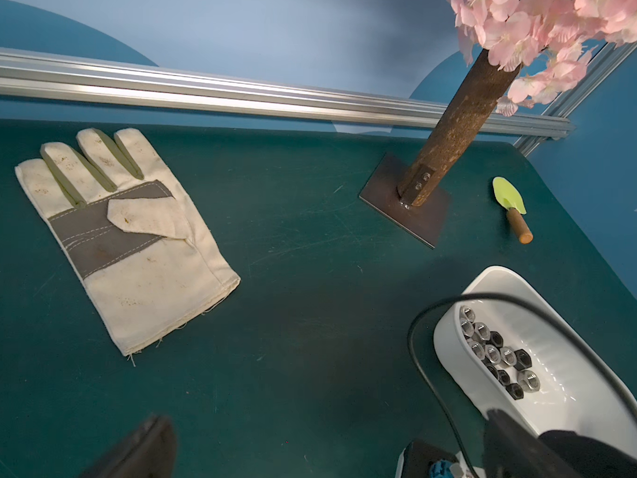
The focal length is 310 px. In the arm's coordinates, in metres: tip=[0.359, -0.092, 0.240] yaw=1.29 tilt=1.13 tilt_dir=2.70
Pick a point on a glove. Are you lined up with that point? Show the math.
Glove: pixel (136, 249)
Spot straight below the gripper: (241, 459)
Error right in the picture ≈ -0.134 m
Error up in the picture ≈ 0.166 m
Picture right, in the arm's axes = (cos(yaw), sin(yaw)) = (cos(1.29), sin(1.29)) = (0.277, 0.961)
Picture up, in the arm's axes = (-sin(yaw), cos(yaw)) = (-0.961, 0.277)
Move = error right · picture right + error up · picture up = -0.134 · (0.277, 0.961) + 0.166 · (-0.961, 0.277) = (-0.197, -0.083) m
New position = tip + move = (0.359, -0.092) + (-0.197, -0.083) = (0.162, -0.175) m
Distance to move = √((-0.197)² + (-0.083)²) = 0.214 m
Lined up (within 0.02 m)? 0.214 ≥ 0.02, so no
